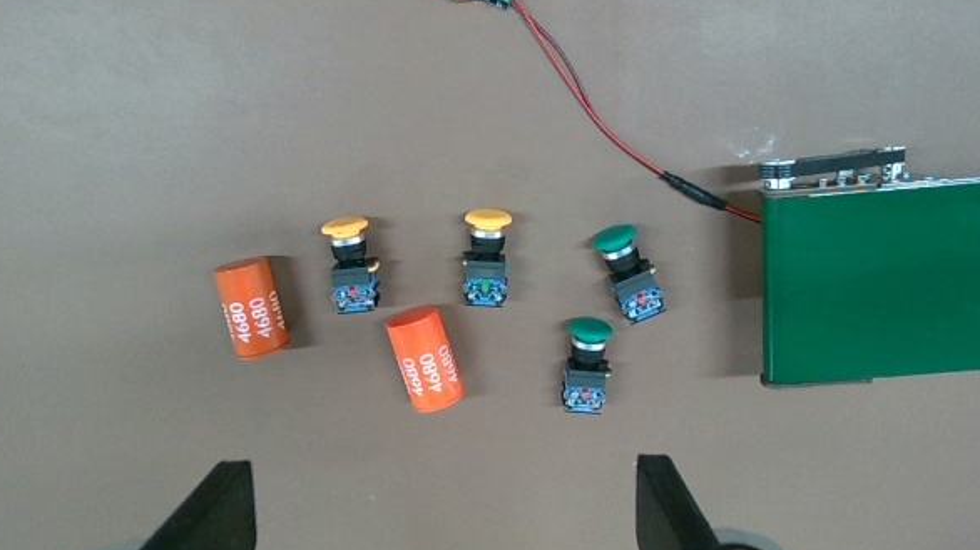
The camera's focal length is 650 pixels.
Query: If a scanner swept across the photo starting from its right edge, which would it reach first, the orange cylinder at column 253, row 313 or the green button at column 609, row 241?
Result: the green button
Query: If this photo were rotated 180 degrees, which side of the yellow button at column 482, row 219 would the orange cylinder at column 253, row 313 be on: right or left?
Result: right
